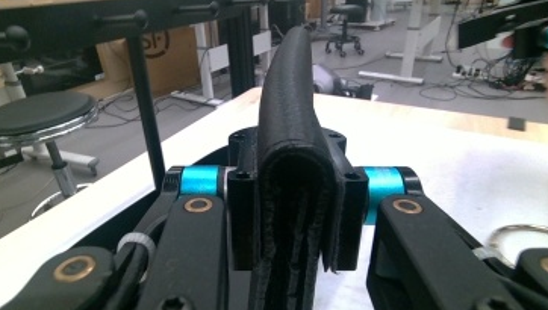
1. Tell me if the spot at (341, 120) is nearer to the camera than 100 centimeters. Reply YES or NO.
YES
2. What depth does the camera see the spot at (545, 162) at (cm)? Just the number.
37.9
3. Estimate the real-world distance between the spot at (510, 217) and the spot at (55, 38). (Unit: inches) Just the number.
14.7
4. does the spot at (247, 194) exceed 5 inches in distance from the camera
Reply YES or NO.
NO
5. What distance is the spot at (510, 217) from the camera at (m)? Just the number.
0.304
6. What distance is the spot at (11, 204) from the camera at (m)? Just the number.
1.364
